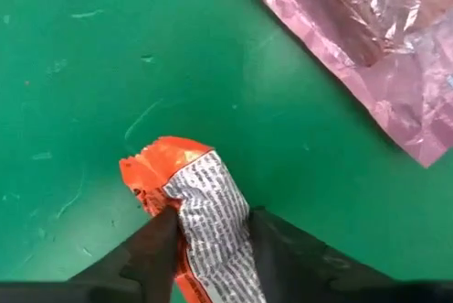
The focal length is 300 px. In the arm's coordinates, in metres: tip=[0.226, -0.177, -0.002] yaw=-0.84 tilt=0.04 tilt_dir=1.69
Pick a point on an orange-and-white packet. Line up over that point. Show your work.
Orange-and-white packet: pixel (203, 220)
Spot straight below the gripper: (214, 219)
Offset right in the picture ≈ -0.005 m
Offset up in the picture ≈ 0.007 m
Picture right, in the arm's axes = (cos(yaw), sin(yaw)) = (cos(-0.84), sin(-0.84)) = (0.667, -0.745)
Picture up, in the arm's axes = (-sin(yaw), cos(yaw)) = (0.745, 0.667)
Move = offset right × picture right + offset up × picture up = -0.005 × (0.667, -0.745) + 0.007 × (0.745, 0.667) = (0.002, 0.008) m
Goal = tip + move = (0.226, -0.177) + (0.002, 0.008) = (0.228, -0.169) m
Length of the move = √(0.002² + 0.008²) = 0.008 m
Already lined up (within 0.02 m)? 0.008 < 0.02, so yes
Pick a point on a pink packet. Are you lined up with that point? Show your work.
Pink packet: pixel (385, 64)
Spot straight below the gripper: (214, 219)
Offset right in the picture ≈ 0.051 m
Offset up in the picture ≈ 0.054 m
Picture right, in the arm's axes = (cos(yaw), sin(yaw)) = (cos(-0.84), sin(-0.84)) = (0.667, -0.745)
Picture up, in the arm's axes = (-sin(yaw), cos(yaw)) = (0.745, 0.667)
Move = offset right × picture right + offset up × picture up = 0.051 × (0.667, -0.745) + 0.054 × (0.745, 0.667) = (0.074, -0.002) m
Goal = tip + move = (0.226, -0.177) + (0.074, -0.002) = (0.300, -0.179) m
Length of the move = √(0.074² + (-0.002)²) = 0.074 m
Lined up (within 0.02 m)? 0.074 ≥ 0.02, so no
